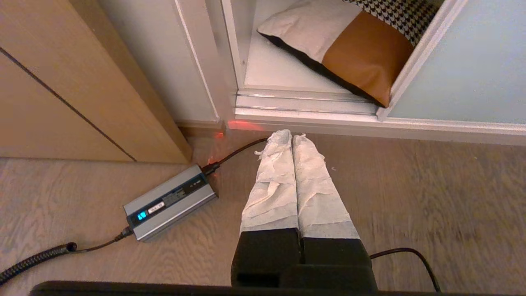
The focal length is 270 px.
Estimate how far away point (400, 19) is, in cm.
69.2
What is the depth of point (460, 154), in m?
0.751
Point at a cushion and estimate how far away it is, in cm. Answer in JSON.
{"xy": [353, 38], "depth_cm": 67.1}
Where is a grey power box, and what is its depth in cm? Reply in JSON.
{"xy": [185, 192], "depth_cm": 67.3}
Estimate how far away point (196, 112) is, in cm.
71.1
